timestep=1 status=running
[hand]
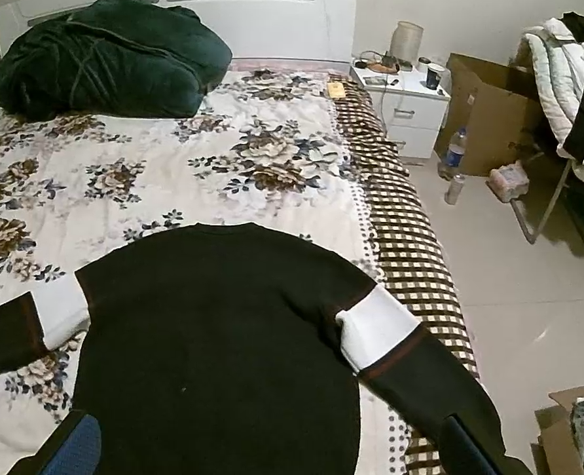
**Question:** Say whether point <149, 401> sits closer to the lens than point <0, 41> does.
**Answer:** Yes.

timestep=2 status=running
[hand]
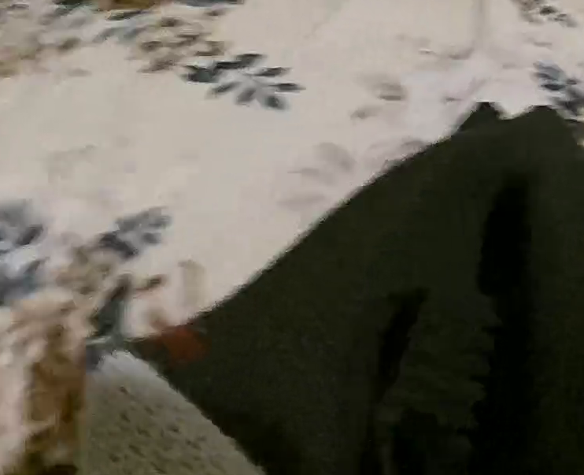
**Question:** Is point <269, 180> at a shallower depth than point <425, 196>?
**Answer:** No.

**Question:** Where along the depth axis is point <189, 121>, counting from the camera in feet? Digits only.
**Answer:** 1.0

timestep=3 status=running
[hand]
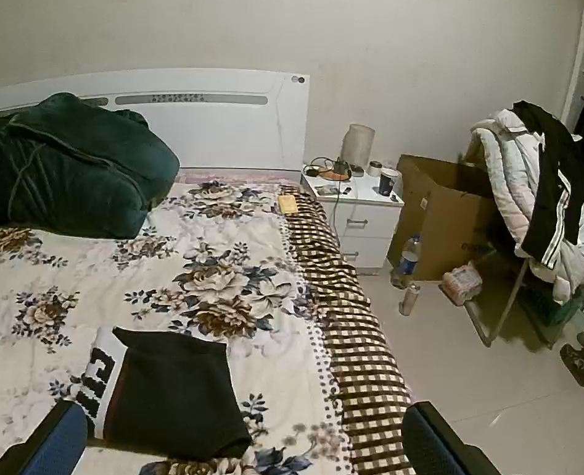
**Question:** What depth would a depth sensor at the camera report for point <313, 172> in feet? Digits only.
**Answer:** 6.1

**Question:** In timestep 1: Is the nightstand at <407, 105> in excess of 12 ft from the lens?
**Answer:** No.

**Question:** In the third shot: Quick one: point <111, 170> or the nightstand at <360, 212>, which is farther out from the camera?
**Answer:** nightstand at <360, 212>

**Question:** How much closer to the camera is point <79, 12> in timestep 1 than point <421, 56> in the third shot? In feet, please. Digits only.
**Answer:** 1.7

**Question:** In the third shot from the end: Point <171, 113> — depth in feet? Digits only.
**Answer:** 4.3

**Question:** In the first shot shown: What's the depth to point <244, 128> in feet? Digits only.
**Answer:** 4.2

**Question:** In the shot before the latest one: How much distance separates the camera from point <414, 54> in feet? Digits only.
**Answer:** 1.1

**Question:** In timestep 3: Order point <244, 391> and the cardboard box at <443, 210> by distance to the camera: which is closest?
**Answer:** point <244, 391>

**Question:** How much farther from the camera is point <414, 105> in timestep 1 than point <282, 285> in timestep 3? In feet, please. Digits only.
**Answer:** 2.7

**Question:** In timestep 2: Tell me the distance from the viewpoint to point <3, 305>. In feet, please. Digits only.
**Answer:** 0.7

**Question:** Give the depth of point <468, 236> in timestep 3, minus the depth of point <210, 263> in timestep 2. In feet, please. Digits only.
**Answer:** 5.3

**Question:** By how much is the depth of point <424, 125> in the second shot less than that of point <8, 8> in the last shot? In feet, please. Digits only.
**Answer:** 3.0

